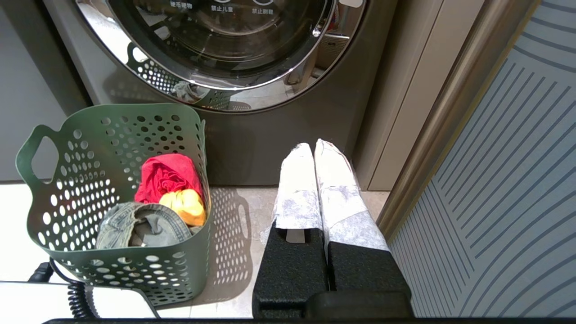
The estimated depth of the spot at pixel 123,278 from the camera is 18.7 in.
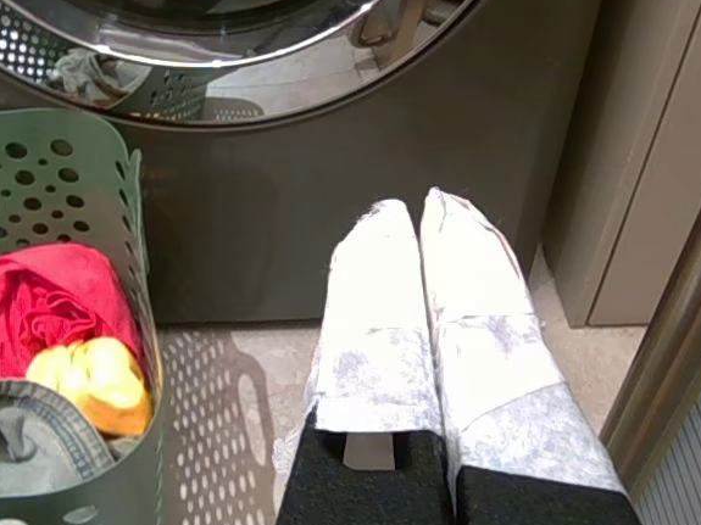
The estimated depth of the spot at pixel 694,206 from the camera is 30.2 in.
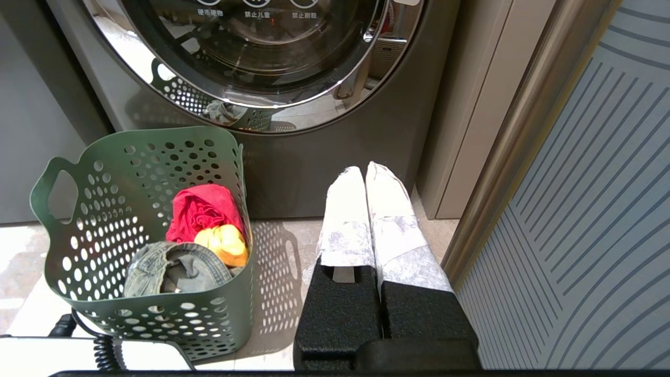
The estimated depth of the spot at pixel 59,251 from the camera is 18.3 in.
